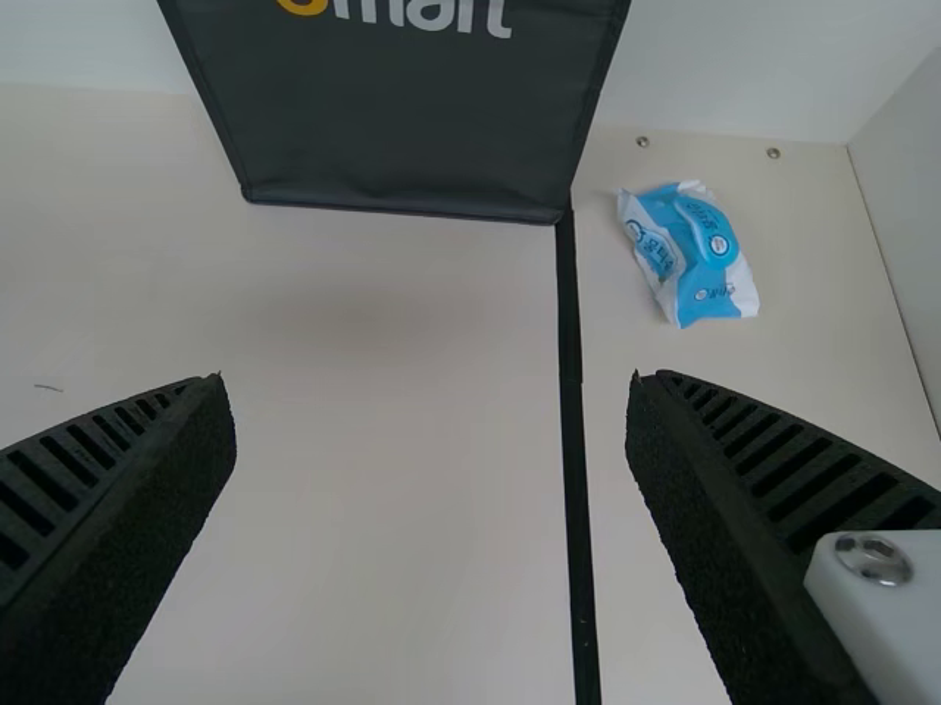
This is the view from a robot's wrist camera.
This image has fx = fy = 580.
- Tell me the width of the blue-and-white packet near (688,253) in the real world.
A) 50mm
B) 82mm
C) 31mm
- B
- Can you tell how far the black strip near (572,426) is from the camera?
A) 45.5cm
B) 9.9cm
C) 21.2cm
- A
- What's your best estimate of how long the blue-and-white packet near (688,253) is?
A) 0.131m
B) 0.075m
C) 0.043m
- A
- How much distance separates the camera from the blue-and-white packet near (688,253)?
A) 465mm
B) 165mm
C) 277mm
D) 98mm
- A
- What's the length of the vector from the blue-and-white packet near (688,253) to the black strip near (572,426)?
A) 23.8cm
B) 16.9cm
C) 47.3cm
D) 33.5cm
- B
